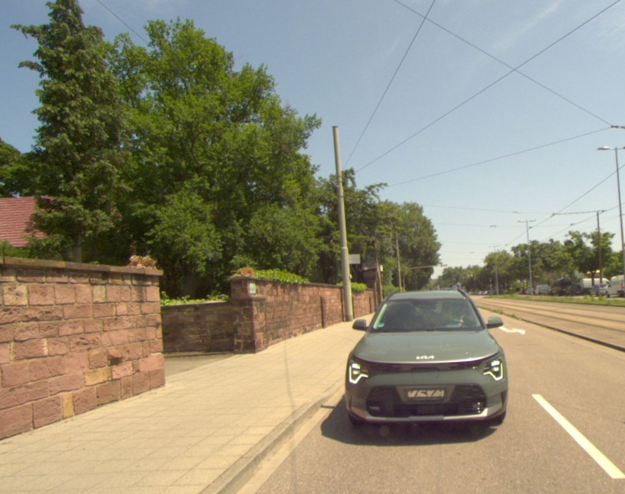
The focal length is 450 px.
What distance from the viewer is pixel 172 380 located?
10.2 meters

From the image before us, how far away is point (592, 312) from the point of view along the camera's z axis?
2193cm

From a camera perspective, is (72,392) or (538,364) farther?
(538,364)

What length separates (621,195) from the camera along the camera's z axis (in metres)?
24.9

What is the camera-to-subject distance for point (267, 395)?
7.78m

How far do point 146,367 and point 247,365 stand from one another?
3800 mm

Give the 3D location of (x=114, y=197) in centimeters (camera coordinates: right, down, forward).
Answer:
(-583, -143, 1684)

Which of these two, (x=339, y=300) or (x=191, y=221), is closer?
(x=339, y=300)

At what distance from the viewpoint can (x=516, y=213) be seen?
75.3 feet

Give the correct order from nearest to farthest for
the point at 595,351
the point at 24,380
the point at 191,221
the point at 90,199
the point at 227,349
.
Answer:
the point at 24,380 < the point at 595,351 < the point at 227,349 < the point at 90,199 < the point at 191,221

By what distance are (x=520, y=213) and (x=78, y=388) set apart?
72.0 feet

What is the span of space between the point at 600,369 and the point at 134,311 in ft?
27.8

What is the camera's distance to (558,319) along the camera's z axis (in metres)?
19.2

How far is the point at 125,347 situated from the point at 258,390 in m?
2.10

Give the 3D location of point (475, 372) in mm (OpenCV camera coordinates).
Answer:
(1624, 1242, 4148)

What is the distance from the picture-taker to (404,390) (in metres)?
4.18

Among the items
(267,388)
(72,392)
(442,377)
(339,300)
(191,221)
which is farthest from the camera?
(191,221)

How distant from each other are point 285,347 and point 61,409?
832 centimetres

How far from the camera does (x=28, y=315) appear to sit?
243 inches

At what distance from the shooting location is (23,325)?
6.10 metres

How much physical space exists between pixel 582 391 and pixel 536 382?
0.96 metres

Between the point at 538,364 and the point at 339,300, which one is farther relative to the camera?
the point at 339,300

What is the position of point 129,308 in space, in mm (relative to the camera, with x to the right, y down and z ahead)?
(-2609, 990, 7859)
